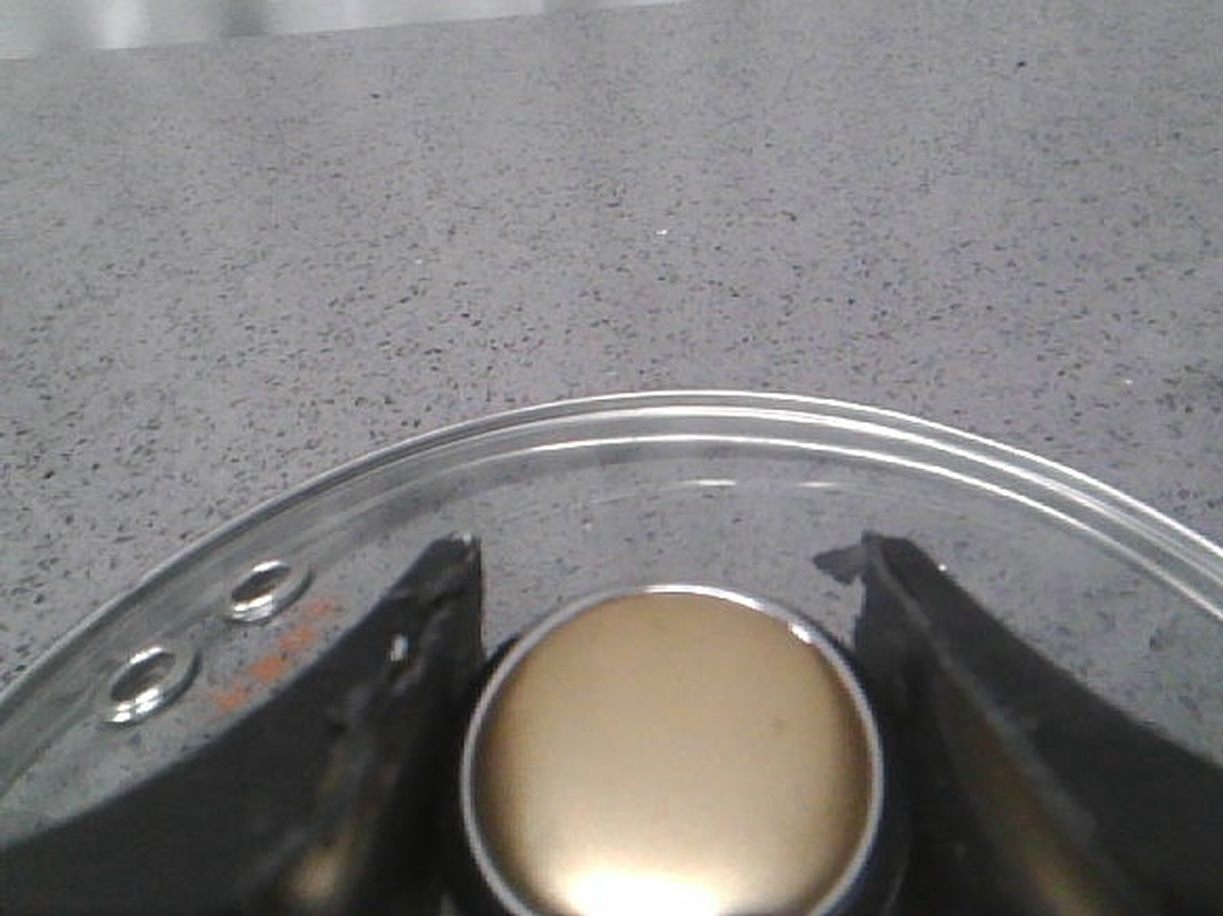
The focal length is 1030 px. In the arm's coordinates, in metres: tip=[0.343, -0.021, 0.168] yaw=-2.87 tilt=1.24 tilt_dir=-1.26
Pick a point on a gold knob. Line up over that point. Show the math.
Gold knob: at (676, 758)
Spot straight below the gripper: (666, 665)
Gap right in the picture ~ 0.002 m
Gap up in the picture ~ -0.018 m
Picture right, in the arm's axes = (cos(yaw), sin(yaw)) = (cos(-2.87), sin(-2.87)) = (-0.963, -0.268)
Picture up, in the arm's axes = (-sin(yaw), cos(yaw)) = (0.268, -0.963)
Move = gap right * picture right + gap up * picture up = 0.002 * (-0.963, -0.268) + (-0.018) * (0.268, -0.963) = (-0.007, 0.017) m
Goal = tip + move = (0.343, -0.021) + (-0.007, 0.017) = (0.336, -0.004) m
Length of the move = sqrt((-0.007)**2 + 0.017**2) = 0.018 m
Lined up before the move (within 0.02 m)? 0.018 < 0.02, so yes
